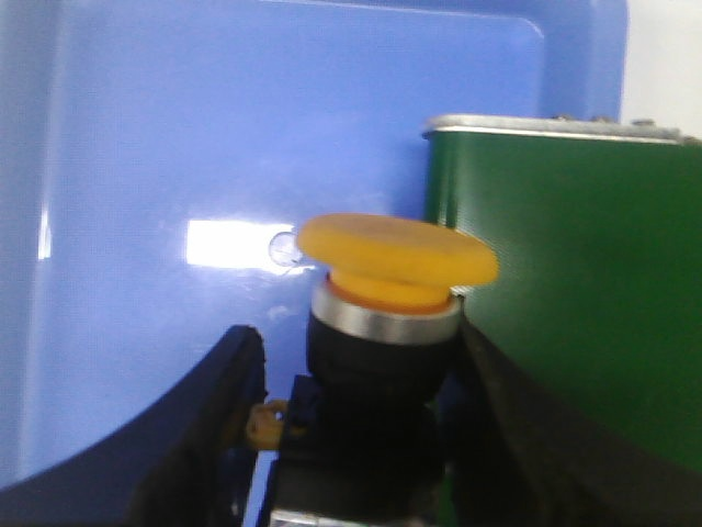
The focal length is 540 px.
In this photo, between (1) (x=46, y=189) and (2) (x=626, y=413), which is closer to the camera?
(2) (x=626, y=413)

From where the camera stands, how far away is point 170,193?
0.795 feet

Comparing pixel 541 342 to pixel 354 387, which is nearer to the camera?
pixel 354 387

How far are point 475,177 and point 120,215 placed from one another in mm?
158

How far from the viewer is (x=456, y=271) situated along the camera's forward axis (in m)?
0.10

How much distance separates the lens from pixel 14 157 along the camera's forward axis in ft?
0.75

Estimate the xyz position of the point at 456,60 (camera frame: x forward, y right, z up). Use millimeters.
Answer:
(248, 48, 82)

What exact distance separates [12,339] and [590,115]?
0.26 m

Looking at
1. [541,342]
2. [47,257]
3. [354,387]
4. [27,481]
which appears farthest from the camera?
[47,257]

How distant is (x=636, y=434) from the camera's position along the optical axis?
0.18 meters

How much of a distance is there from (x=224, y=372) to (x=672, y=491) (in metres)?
0.07

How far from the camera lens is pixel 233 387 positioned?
3.83 inches

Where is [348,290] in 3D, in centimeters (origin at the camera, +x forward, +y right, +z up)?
(10.4, -0.1, -1.0)

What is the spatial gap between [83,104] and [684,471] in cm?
25.5

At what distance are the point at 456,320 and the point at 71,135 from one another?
0.21 metres

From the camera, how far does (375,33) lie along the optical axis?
0.809 feet

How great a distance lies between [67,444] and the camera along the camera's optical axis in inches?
9.39

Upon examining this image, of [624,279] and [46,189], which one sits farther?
[46,189]

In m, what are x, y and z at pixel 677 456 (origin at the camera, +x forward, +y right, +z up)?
(0.177, 0.106, -0.071)

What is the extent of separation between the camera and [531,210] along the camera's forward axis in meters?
0.18

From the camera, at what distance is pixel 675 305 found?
0.18 metres

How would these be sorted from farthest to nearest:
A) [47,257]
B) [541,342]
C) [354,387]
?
[47,257] → [541,342] → [354,387]

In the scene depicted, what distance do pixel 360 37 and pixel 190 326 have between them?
0.15 meters
